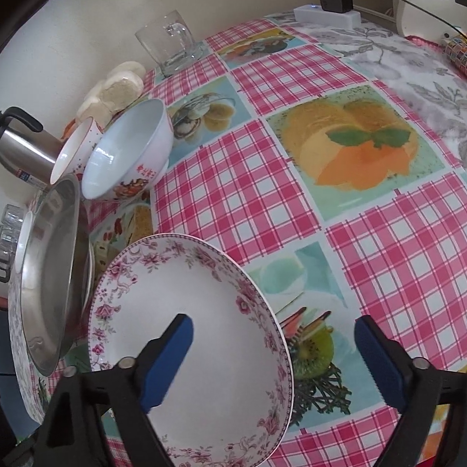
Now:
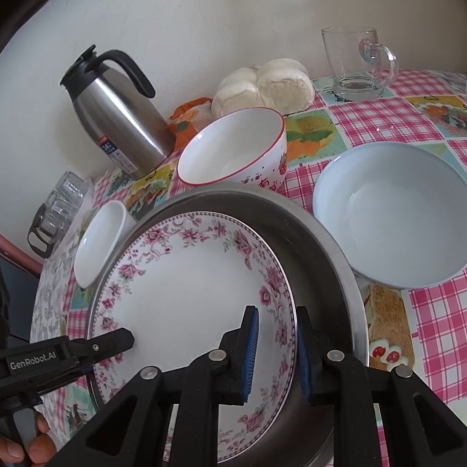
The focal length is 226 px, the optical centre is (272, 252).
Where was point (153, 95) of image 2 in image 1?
[41, 129]
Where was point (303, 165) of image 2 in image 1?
hidden
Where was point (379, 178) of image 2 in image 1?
[132, 134]
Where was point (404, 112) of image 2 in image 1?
[205, 65]
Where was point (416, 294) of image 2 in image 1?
[159, 201]
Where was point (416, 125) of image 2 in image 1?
[208, 72]
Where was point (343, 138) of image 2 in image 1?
hidden
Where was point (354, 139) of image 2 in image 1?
hidden
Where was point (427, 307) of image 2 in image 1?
[165, 208]
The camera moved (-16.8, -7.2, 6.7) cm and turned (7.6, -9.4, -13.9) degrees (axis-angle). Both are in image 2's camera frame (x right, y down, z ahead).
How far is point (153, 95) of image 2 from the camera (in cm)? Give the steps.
In image 1: (41, 129)
Lens distortion: too large to triangulate
Estimated depth ≈ 24.5 cm
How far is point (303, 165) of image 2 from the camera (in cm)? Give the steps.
In image 1: hidden, so can't triangulate
Estimated depth ≈ 22.7 cm
